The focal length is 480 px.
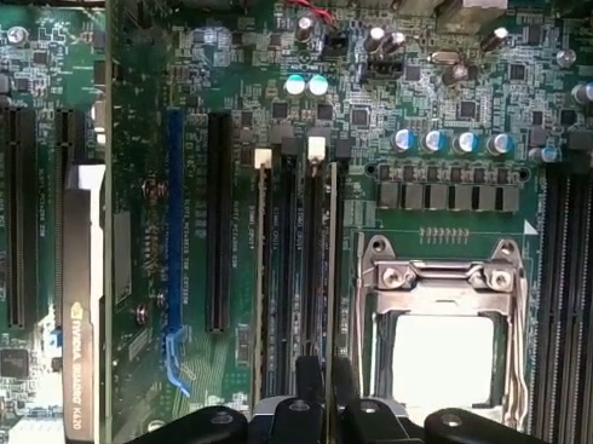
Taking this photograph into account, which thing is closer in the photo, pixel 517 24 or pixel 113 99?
pixel 113 99

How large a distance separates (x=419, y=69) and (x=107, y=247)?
5.67 inches

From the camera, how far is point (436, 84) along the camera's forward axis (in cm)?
20.1

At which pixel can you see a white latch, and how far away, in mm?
[318,149], 182 mm

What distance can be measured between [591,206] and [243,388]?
0.17 m

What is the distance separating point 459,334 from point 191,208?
0.12 meters

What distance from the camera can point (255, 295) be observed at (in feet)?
0.67

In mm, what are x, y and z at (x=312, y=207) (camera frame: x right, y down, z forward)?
(7, -6, 196)

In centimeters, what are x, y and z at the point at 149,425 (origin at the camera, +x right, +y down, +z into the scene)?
(-6.4, 8.8, 20.4)

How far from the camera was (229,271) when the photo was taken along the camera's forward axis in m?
0.20

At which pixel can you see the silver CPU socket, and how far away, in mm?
(442, 329), 201 mm

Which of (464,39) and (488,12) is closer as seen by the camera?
(488,12)

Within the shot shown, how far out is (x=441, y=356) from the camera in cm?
20.1

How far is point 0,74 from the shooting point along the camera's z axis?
7.53 inches

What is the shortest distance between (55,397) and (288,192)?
0.438ft

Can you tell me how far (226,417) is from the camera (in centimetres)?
10.1

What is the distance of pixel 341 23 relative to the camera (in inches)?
7.74

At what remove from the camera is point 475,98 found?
202mm

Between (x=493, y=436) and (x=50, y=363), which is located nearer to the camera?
(x=493, y=436)
